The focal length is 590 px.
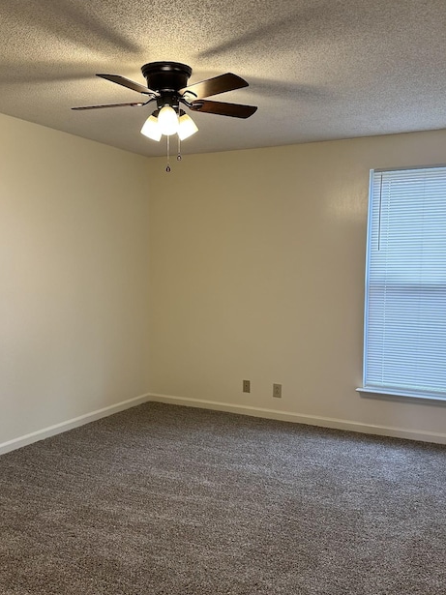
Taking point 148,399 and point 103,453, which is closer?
point 103,453

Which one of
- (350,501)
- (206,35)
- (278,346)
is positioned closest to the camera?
(206,35)

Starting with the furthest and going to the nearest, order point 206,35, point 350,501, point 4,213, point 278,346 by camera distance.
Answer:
1. point 278,346
2. point 4,213
3. point 350,501
4. point 206,35

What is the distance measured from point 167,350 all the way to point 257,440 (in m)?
1.51

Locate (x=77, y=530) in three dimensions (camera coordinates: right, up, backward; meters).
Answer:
(-0.75, -1.20, -2.98)

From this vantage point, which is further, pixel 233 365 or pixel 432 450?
pixel 233 365

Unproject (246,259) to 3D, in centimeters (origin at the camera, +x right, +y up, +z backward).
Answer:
(20, 33, -526)

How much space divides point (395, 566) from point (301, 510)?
2.26 ft

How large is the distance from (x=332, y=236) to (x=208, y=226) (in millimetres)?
1151

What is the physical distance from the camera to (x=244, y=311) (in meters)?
5.30

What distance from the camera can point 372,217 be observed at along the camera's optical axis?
479 cm

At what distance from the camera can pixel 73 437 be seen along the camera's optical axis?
4529 mm

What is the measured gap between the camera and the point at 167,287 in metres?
5.67

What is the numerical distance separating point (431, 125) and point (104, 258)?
2789 mm

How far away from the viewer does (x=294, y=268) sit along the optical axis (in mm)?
5060

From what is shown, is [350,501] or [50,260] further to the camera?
[50,260]

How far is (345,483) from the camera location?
3729mm

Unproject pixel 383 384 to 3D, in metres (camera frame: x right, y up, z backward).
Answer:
(1.30, -0.71, -4.81)

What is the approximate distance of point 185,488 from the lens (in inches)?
141

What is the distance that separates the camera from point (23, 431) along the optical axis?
432cm

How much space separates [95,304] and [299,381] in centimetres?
188

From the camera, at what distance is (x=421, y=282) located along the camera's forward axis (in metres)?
4.64

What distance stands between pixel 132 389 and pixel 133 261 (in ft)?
3.96
